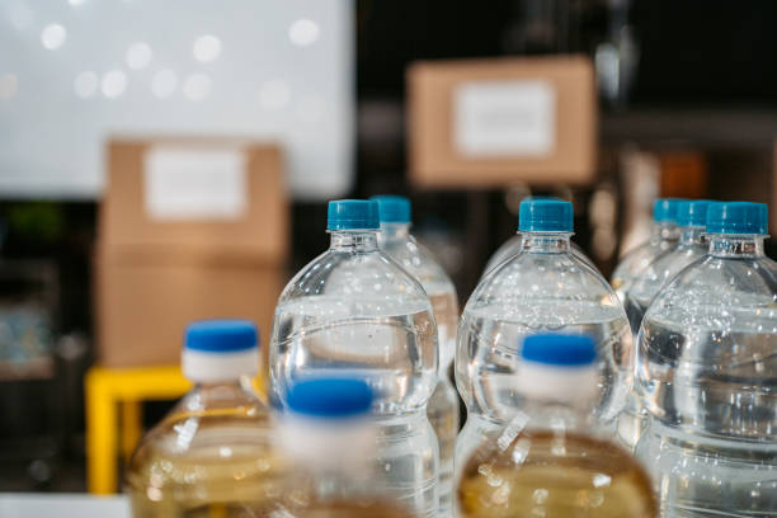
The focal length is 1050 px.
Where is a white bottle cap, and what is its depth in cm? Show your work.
Position in the image: (328, 423)
Edges: (282, 429), (368, 417)
Size in pixels = √((368 − 282)² + (429 − 417)²) = 87 px
Real size ≈ 3.3 cm
Depth = focal length × real size / size in pixels = 1050 × 3.3 / 87 = 39.8 cm
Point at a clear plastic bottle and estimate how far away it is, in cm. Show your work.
Position in the image: (443, 318)
Edges: (403, 198), (448, 513)
Size in pixels = √((448 − 403)² + (513 − 198)²) = 318 px
Real size ≈ 19.5 cm
Depth = focal length × real size / size in pixels = 1050 × 19.5 / 318 = 64.4 cm
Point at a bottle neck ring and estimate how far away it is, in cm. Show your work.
Position in the image: (353, 240)
Edges: (332, 240), (376, 240)
Size in pixels = 376 − 332 = 44 px
Real size ≈ 2.3 cm
Depth = focal length × real size / size in pixels = 1050 × 2.3 / 44 = 54.9 cm
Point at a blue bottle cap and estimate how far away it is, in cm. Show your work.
Position in the image: (330, 398)
Edges: (286, 398), (371, 396)
Size in pixels = √((371 − 286)² + (398 − 396)²) = 85 px
Real size ≈ 3.2 cm
Depth = focal length × real size / size in pixels = 1050 × 3.2 / 85 = 39.5 cm
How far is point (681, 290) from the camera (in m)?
0.544
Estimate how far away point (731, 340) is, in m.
0.547
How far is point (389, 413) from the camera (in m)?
0.562
